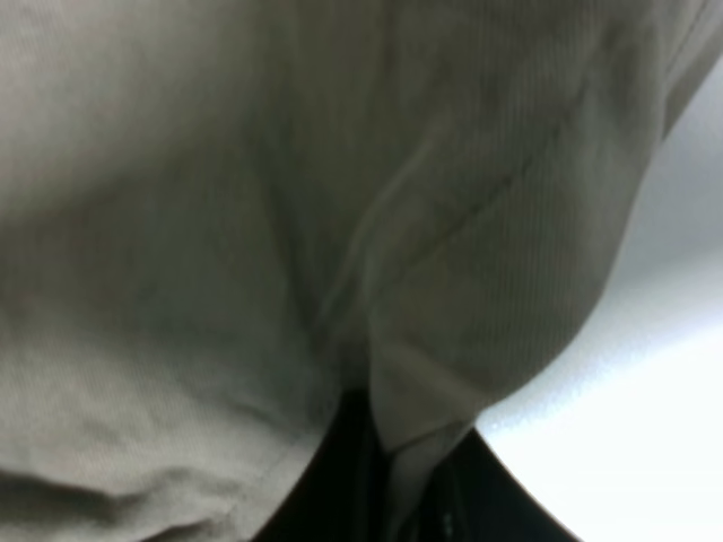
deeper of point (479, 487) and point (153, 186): point (153, 186)
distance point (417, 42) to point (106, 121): 51 mm
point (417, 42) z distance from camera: 103 mm
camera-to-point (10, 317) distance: 118 mm
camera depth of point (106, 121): 111 mm
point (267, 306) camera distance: 117 mm
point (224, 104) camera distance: 111 mm
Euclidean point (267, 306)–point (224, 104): 34 mm
